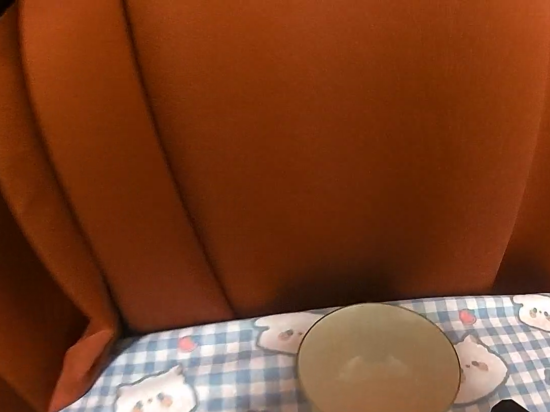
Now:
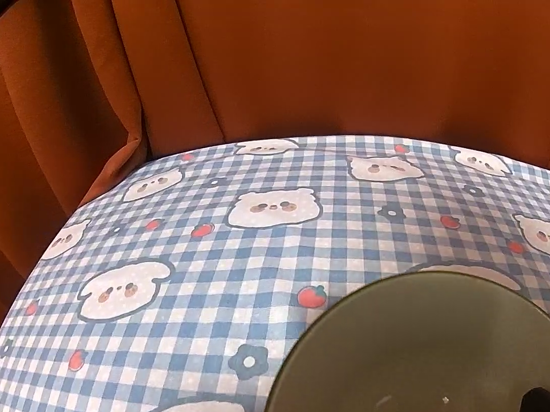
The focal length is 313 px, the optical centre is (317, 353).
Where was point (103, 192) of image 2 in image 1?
[80, 395]
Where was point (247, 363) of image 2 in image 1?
out of view
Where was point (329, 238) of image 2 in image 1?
out of view
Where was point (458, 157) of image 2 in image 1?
[520, 313]
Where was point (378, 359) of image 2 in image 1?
out of view
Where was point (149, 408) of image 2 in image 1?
out of view
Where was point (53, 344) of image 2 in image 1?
out of view
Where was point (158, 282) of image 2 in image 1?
out of view
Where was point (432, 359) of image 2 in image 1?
out of view
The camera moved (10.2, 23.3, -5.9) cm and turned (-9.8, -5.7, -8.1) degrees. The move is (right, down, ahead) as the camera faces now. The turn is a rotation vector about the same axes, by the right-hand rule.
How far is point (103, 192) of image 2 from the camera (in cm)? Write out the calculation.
Match in image 1: (80, 395)
Lens distortion: too large to triangulate
Depth by eye ≈ 38.0 cm
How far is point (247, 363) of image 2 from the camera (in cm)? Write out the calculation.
Match in image 1: out of view, so can't triangulate
Depth by eye ≈ 21.6 cm
